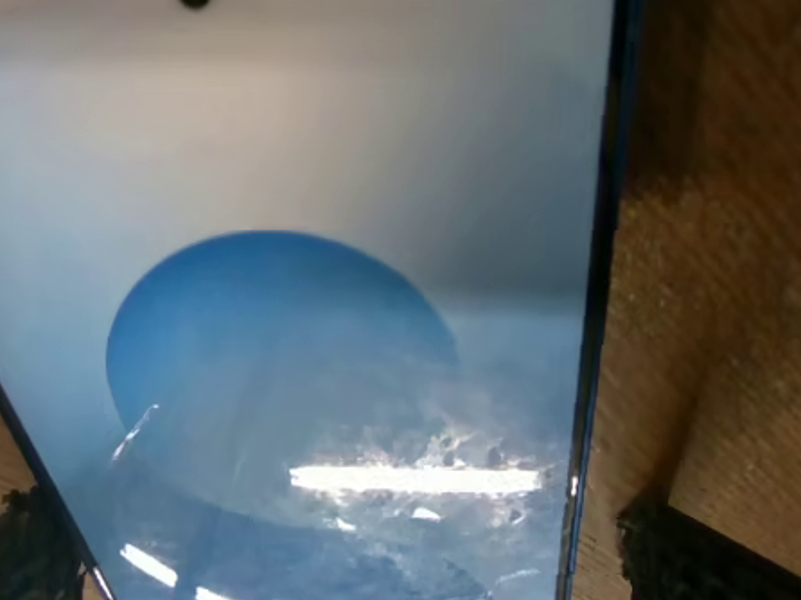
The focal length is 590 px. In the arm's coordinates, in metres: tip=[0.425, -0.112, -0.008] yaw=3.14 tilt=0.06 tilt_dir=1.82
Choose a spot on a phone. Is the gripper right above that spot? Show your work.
Phone: pixel (252, 205)
Going straight down, the gripper lands at: (362, 530)
Offset right in the image ≈ -0.012 m
Offset up in the image ≈ 0.055 m
Image right, in the arm's axes = (cos(yaw), sin(yaw)) = (cos(3.14), sin(3.14)) = (-1.000, 0.002)
Image up, in the arm's axes = (-sin(yaw), cos(yaw)) = (-0.002, -1.000)
Move = offset right * image right + offset up * image up = -0.012 * (-1.000, 0.002) + 0.055 * (-0.002, -1.000) = (0.012, -0.055) m
Target = tip + move = (0.425, -0.112) + (0.012, -0.055) = (0.437, -0.167) m
Distance to move = sqrt(0.012^2 + (-0.055)^2) = 0.056 m
Lined up (within 0.02 m)? 0.056 >= 0.02, so no
